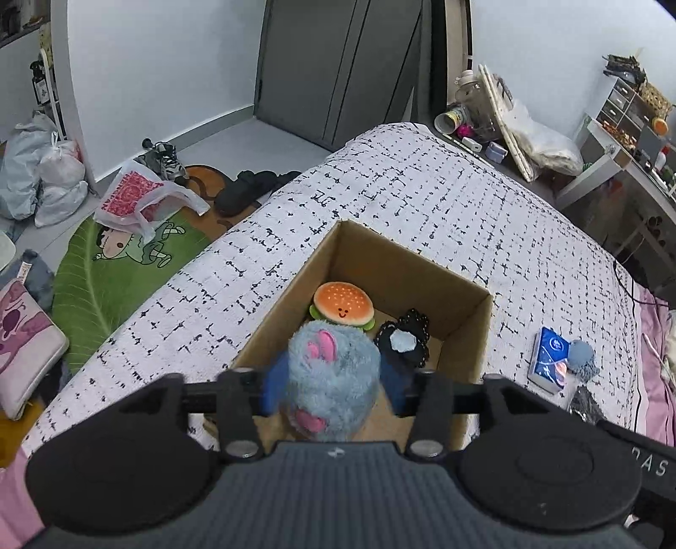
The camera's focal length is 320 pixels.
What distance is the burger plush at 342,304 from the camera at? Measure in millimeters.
around 283 millimeters
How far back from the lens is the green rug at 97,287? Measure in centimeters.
around 72.4 centimeters
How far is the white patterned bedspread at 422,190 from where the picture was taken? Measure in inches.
around 18.8 inches
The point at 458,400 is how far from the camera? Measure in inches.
around 3.6 inches
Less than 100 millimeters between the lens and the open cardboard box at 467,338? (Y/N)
N
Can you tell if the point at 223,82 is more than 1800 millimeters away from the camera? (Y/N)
N
